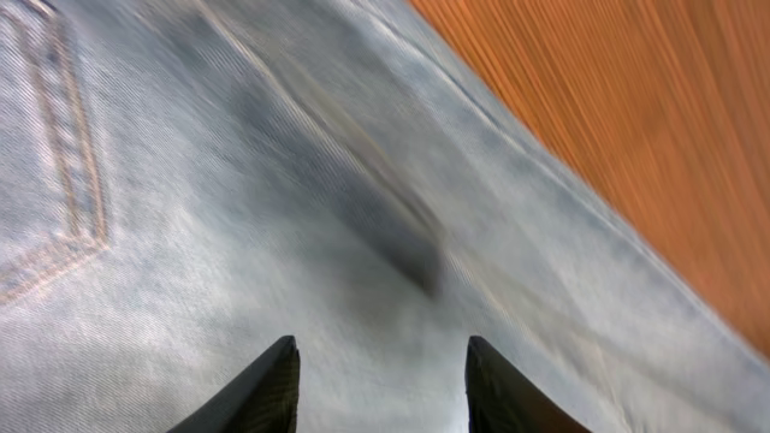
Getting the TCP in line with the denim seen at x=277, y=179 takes 0.038 metres to the left and 0.023 metres up.
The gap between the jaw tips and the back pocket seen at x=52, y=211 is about 0.109 metres.
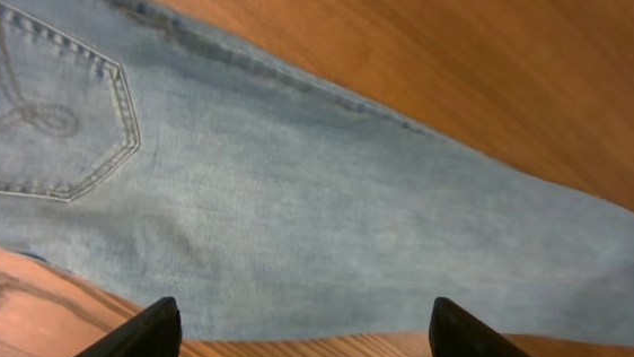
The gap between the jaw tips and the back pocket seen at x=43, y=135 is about 0.277 metres.
